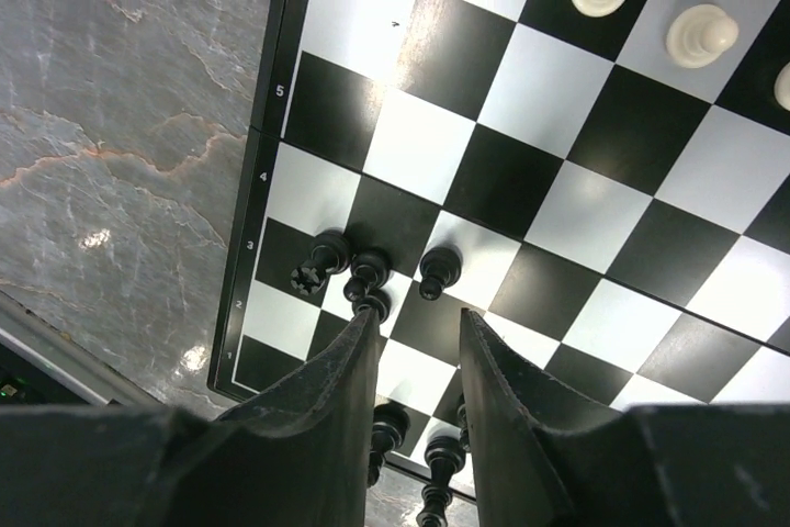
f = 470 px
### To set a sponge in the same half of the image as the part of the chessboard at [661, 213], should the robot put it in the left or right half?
Right

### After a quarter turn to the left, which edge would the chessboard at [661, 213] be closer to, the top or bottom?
Top

